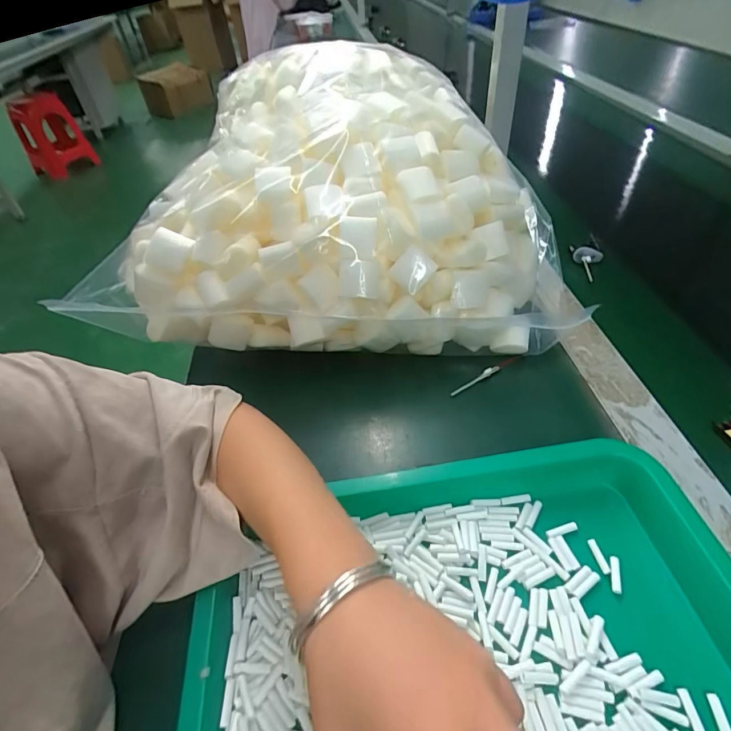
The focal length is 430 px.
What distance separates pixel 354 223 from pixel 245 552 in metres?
0.27

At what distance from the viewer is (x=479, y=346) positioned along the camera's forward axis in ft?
1.40

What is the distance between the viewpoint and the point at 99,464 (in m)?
0.24

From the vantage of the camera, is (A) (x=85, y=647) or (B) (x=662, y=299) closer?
(A) (x=85, y=647)

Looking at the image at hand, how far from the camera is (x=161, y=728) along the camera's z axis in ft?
0.82

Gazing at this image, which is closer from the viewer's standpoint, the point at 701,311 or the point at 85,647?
the point at 85,647

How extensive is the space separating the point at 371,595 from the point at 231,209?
0.33 m

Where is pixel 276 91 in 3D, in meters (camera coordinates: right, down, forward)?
(-0.100, -0.308, 0.474)

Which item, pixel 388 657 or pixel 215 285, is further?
pixel 215 285

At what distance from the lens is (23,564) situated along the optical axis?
20.6 cm

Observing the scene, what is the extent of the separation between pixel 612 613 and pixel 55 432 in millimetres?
345

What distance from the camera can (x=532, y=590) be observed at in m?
0.28

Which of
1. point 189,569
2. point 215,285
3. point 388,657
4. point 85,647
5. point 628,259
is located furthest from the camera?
point 628,259

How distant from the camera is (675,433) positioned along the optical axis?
35.9 cm

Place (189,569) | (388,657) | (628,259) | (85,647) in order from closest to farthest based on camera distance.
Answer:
(388,657)
(85,647)
(189,569)
(628,259)

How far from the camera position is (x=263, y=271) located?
375mm

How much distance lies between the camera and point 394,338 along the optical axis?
41.1cm

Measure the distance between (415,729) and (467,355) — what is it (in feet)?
1.08

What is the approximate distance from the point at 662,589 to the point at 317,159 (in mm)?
414

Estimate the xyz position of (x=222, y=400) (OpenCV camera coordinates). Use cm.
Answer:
(-10.9, 2.7, 32.3)

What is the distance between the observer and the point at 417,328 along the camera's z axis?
0.39 meters

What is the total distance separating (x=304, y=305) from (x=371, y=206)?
10.4 centimetres

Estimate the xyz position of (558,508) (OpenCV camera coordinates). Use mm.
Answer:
(144, 107, 320)
